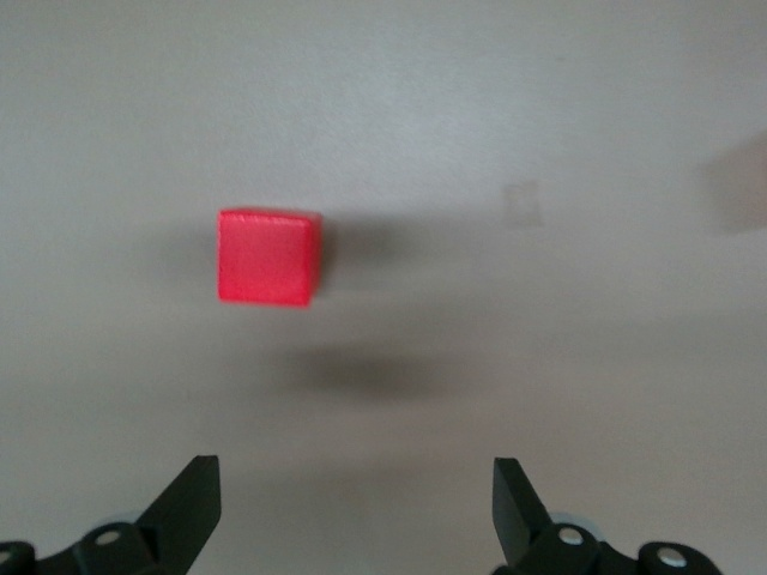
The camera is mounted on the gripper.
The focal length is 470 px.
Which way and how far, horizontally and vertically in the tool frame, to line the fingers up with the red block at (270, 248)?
Left 5.4 cm; up 7.8 cm.
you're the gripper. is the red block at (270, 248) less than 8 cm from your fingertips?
No.
